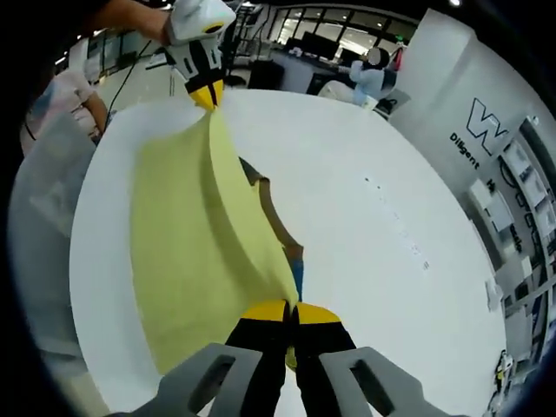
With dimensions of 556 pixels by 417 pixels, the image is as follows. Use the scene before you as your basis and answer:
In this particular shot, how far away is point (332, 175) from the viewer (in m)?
0.346

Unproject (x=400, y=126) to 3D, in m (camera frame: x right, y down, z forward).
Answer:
(1.472, -1.193, 1.860)

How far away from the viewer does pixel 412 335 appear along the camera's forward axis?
0.658 feet

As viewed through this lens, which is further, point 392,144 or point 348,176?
point 392,144

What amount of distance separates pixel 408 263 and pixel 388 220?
0.313ft

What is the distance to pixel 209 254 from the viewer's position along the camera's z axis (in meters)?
0.190

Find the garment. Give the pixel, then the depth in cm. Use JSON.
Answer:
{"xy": [187, 243], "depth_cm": 19.0}

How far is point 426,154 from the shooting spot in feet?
5.858

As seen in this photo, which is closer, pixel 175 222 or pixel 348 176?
pixel 175 222

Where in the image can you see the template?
(271, 217)

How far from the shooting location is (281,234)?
0.239 metres

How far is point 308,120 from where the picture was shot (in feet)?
1.533

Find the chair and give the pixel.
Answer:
[39, 200]

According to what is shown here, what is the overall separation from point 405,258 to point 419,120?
235.8 centimetres

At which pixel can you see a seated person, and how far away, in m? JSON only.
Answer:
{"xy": [373, 74], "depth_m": 1.298}

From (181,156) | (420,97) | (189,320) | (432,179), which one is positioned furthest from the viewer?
(420,97)

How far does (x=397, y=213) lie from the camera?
0.349 meters

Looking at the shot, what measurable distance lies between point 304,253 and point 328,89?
200.3 cm

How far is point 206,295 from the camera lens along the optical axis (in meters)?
0.166

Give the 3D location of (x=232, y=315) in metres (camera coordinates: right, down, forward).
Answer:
(-0.057, 0.100, 0.162)

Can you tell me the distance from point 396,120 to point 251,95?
2228 mm
